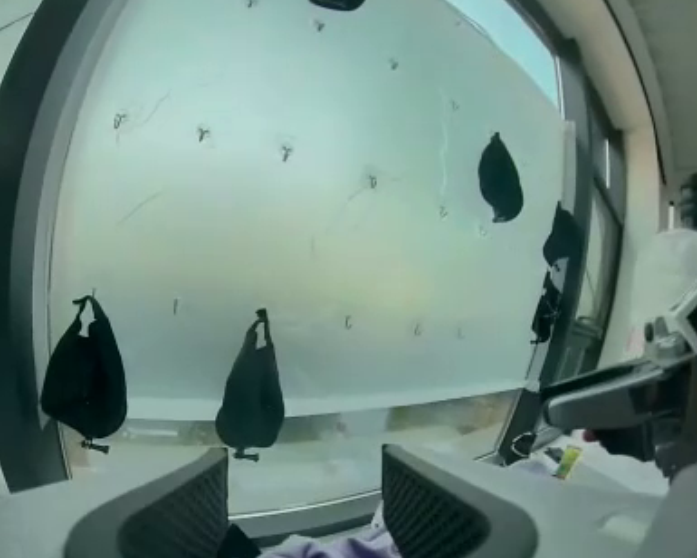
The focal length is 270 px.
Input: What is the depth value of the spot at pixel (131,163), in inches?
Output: Maybe 14.2 inches.
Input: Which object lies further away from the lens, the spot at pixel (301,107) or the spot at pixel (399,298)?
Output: The spot at pixel (399,298) is more distant.
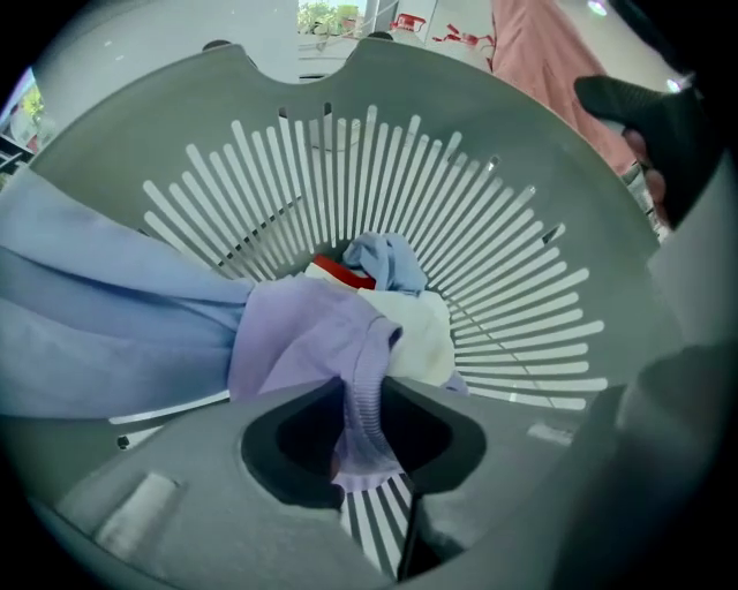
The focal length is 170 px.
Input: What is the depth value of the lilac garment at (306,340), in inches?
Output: Maybe 5.0 inches.
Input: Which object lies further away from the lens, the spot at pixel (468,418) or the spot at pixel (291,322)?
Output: The spot at pixel (291,322) is more distant.
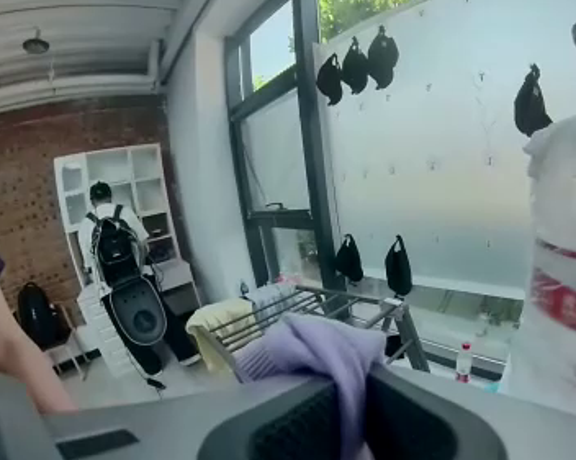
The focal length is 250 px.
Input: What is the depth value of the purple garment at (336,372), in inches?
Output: Maybe 3.5 inches.
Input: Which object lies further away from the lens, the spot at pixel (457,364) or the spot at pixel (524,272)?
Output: The spot at pixel (457,364) is more distant.
